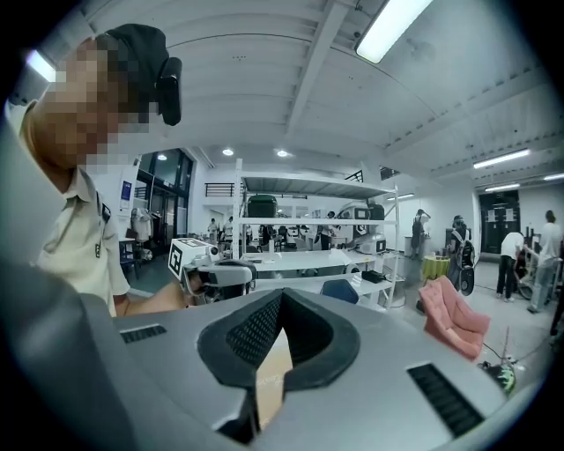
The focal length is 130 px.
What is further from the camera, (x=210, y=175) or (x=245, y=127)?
(x=210, y=175)

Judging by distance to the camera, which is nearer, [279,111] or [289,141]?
[279,111]

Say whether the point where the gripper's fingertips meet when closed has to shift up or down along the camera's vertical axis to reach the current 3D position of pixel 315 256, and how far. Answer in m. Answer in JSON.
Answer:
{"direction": "down", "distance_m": 0.278}

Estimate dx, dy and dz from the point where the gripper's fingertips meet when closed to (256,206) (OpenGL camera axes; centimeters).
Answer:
(-25.9, 27.4, -120.9)

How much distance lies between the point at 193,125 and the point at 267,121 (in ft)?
3.731

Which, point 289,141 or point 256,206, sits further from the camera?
point 289,141

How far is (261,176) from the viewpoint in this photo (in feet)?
3.879

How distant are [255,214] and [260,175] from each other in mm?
383

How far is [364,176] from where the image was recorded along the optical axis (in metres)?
2.088

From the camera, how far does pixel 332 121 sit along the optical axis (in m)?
1.527

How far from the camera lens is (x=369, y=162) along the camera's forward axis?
81.83 inches

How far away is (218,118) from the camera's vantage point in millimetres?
1459

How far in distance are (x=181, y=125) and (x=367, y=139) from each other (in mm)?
2981

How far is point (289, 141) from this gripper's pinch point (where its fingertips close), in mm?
2379

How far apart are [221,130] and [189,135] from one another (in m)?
0.594

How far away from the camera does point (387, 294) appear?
1.563 meters

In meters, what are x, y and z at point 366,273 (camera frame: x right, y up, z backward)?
(1.236, -0.665, -1.725)

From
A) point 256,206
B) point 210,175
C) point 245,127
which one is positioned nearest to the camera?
point 256,206

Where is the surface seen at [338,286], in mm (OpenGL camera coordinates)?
(591, -611, -1270)

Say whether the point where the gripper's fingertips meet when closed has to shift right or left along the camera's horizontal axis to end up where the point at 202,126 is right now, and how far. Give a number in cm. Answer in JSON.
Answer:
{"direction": "left", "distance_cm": 121.4}

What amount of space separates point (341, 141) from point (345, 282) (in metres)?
2.193

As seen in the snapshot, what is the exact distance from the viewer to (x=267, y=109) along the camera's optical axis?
4.582 feet

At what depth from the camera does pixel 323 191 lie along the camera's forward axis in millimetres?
1559

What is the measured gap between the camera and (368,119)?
4.453ft

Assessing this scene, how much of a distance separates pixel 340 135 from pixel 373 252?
1849 mm

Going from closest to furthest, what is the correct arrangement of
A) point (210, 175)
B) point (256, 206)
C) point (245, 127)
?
point (256, 206)
point (245, 127)
point (210, 175)

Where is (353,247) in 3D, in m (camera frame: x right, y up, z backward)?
(1.027, -0.281, -1.773)
